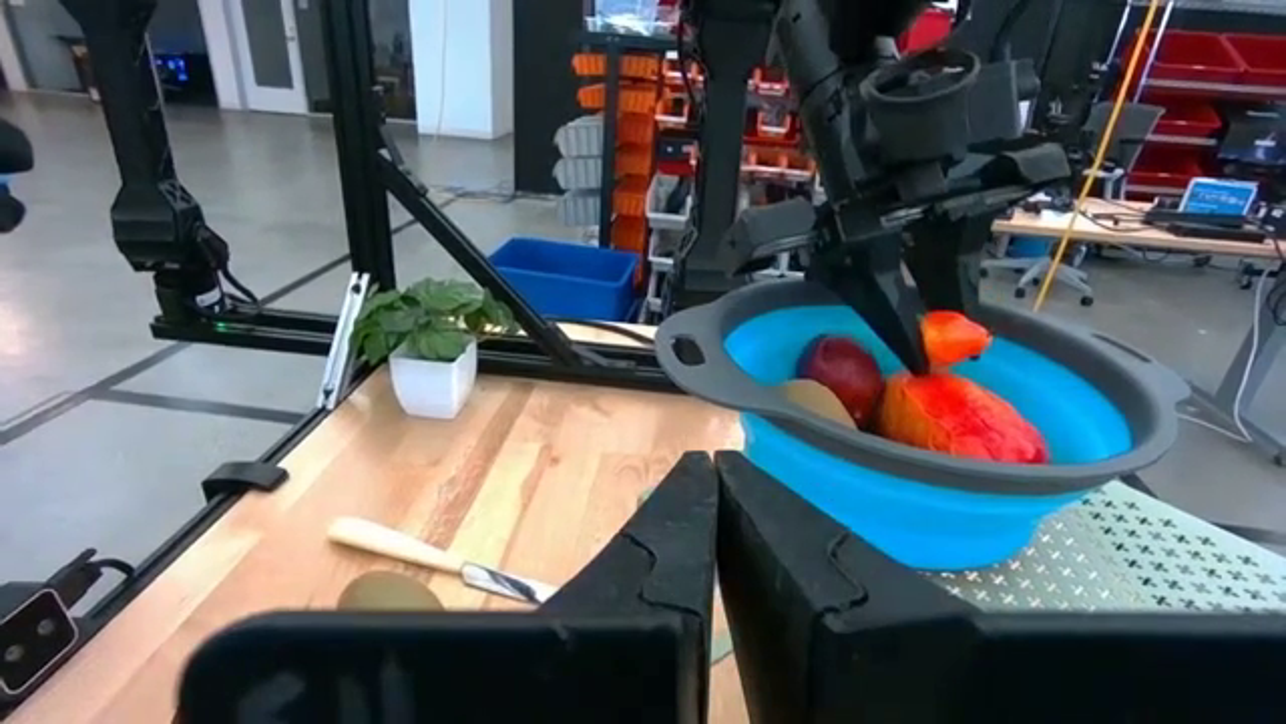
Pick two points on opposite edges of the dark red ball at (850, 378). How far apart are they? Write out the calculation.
True span ≈ 4.6 cm
Endpoints: (813, 347), (879, 402)
Span in pixels = √((879 - 813)² + (402 - 347)²) = 86 px
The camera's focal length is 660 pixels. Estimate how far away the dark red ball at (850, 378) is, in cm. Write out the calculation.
Depth = focal length × true span / span in pixels = 660 × 4.6 / 86 = 35.3 cm
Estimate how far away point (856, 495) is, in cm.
25.0
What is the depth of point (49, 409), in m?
2.05
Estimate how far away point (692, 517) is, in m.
0.08
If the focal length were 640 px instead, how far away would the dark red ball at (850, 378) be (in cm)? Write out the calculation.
Depth = focal length × true span / span in pixels = 640 × 4.6 / 86 = 34.2 cm
